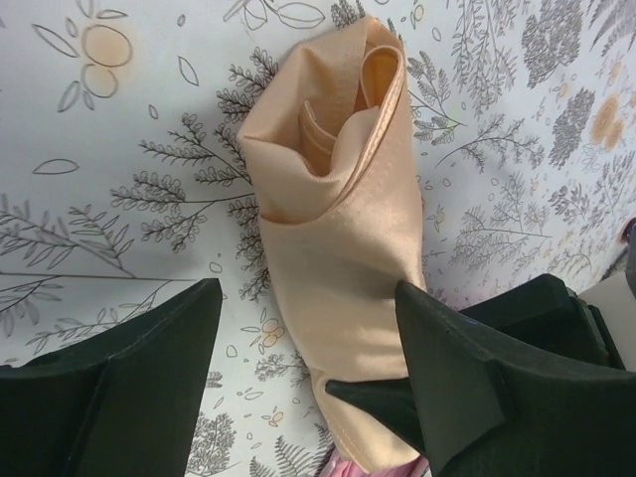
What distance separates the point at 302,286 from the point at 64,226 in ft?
0.286

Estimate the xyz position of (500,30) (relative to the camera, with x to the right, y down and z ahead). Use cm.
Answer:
(10.3, -11.5, 20.9)

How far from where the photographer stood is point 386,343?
0.180m

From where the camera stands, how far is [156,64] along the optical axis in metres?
0.122

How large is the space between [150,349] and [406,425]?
0.549 ft

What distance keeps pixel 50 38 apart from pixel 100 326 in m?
0.097

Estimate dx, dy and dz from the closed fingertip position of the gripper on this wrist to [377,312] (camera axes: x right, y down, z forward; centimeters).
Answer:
(3.0, 1.2, 1.9)

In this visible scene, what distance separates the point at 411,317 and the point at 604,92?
315 mm

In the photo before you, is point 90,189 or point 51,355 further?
point 90,189

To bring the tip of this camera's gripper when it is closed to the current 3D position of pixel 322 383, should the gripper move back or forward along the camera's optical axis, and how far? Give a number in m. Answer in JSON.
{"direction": "forward", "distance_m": 0.058}

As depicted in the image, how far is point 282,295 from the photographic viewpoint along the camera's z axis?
6.53 inches

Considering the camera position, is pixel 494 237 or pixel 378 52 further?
pixel 494 237

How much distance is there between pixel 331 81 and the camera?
143 mm

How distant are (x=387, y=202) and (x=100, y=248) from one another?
10.1 centimetres

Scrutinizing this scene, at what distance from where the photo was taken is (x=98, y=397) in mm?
66

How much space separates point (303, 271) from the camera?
15.4cm

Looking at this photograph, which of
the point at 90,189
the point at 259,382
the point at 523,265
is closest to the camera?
the point at 90,189

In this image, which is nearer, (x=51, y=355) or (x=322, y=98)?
(x=51, y=355)

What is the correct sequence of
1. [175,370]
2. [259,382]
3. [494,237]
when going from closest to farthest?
[175,370] < [259,382] < [494,237]

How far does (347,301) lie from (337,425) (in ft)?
0.327

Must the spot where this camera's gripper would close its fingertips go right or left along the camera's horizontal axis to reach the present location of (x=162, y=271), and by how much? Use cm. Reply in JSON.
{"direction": "left", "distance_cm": 5.6}

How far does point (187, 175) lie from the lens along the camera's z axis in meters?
0.142

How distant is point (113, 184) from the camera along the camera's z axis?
0.129m

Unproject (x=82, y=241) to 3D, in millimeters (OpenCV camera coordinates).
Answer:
(-77, 0, 130)

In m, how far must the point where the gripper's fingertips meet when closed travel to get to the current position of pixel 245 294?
0.043

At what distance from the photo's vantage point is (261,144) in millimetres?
127

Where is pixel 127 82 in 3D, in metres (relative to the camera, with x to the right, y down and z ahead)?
(-0.056, -0.049, 0.119)
